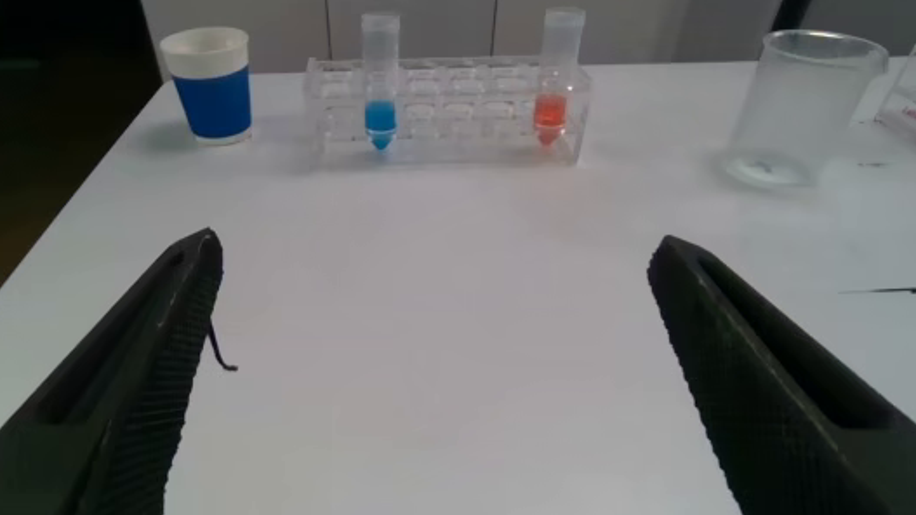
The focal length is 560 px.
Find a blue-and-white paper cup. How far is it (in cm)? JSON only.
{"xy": [205, 53], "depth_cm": 47.4}
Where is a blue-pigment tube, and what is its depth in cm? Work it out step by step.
Position in the image: (379, 21)
Opposite edges: (380, 13), (380, 148)
Span in the image = 148 - 13 = 135 px
Actual span ≈ 10.9 cm
Depth = focal length · actual span / span in the image = 560 · 10.9 / 135 = 45.2 cm
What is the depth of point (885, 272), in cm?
37.4
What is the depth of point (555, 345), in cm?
33.1
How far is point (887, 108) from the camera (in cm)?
53.3
